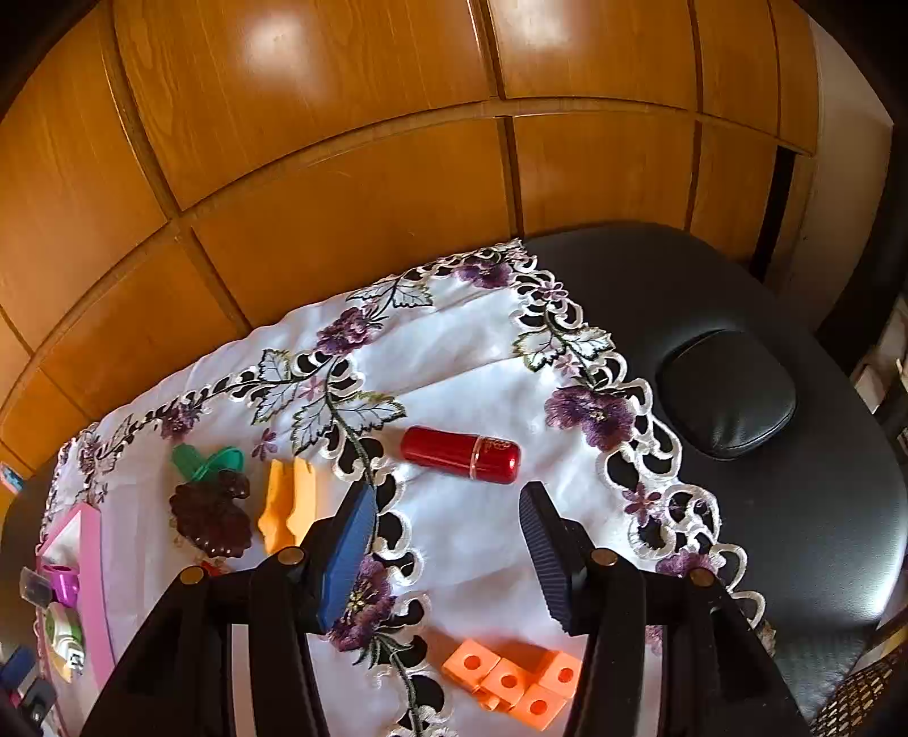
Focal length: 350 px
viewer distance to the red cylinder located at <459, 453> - 8in.
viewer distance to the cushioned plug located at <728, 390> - 8in.
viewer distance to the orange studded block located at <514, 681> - 5in.
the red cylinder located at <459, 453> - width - 1in.
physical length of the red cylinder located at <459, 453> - 3in.
